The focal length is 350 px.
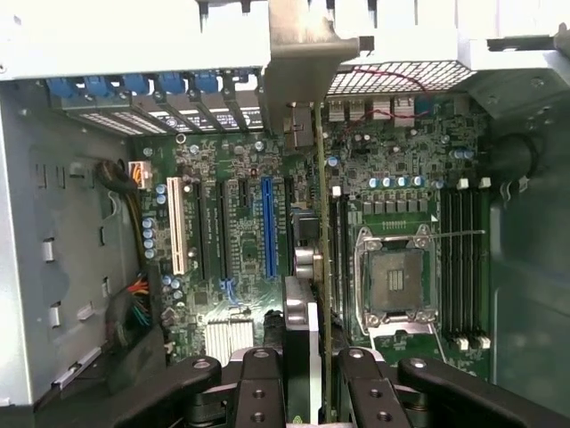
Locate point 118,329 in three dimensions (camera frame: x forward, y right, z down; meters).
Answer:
(0.257, -0.123, 0.082)

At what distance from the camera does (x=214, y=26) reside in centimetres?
32.8

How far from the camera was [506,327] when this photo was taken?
313mm

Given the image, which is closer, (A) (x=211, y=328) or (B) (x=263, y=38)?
(B) (x=263, y=38)

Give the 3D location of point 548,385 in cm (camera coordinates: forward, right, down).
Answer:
(26.5, 20.1, 12.8)

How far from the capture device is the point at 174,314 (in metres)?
0.326

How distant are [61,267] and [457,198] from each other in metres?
0.317

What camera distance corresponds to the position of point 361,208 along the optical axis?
323 millimetres

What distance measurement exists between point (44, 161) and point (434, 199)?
304 millimetres

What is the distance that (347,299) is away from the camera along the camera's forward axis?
326mm

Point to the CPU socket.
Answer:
[396, 275]

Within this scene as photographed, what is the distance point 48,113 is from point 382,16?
0.294 meters

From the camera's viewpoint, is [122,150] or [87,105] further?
[122,150]

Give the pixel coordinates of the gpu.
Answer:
[323,267]

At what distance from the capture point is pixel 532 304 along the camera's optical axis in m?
0.277

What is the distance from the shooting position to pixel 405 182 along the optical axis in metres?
0.317

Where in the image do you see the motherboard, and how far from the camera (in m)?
(232, 170), 0.319 m

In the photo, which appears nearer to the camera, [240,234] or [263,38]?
[263,38]

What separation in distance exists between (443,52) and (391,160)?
15.7 cm

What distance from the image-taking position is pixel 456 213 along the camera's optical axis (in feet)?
1.051
